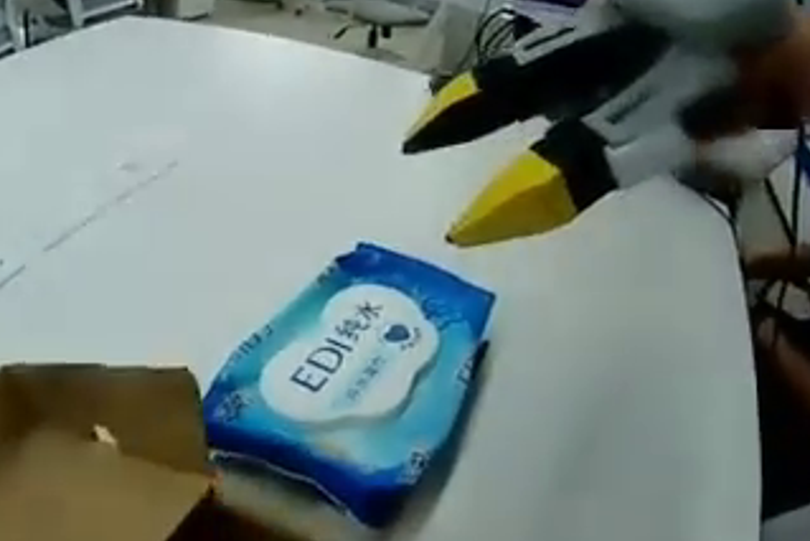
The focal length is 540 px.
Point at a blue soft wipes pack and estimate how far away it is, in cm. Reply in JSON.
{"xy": [341, 394], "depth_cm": 26.0}
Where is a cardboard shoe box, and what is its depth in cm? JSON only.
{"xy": [59, 496], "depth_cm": 18.9}
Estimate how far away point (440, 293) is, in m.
0.32
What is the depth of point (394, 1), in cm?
245.4
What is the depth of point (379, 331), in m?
0.29
